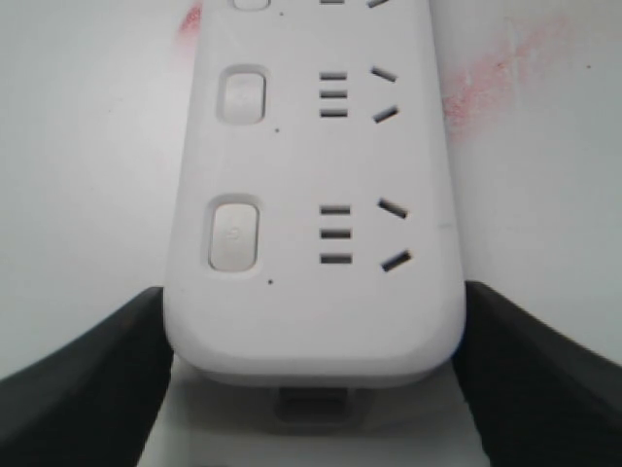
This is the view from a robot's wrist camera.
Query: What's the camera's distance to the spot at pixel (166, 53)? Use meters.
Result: 0.175 meters
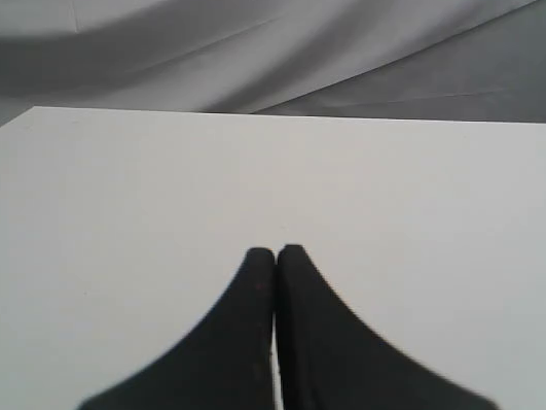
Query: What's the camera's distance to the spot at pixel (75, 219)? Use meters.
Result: 0.514 meters
